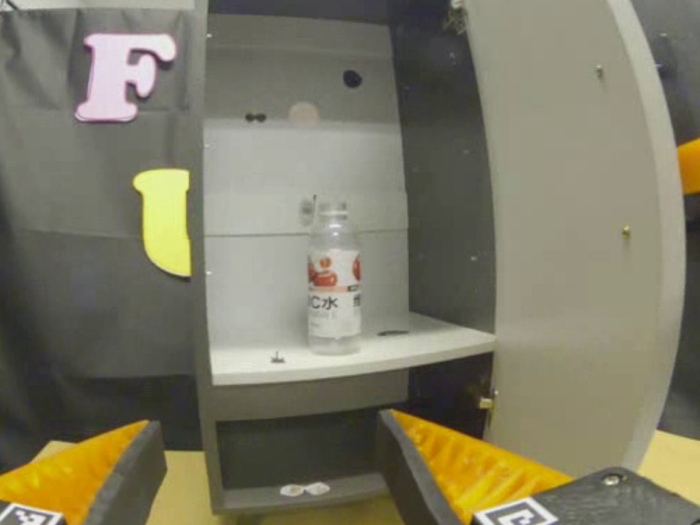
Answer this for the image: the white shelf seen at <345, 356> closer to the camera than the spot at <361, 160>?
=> Yes
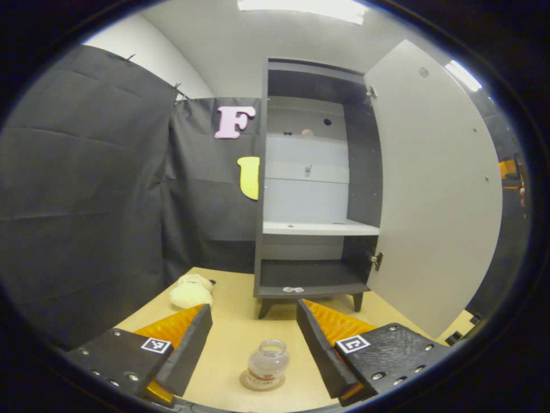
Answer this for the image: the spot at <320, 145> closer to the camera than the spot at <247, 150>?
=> Yes
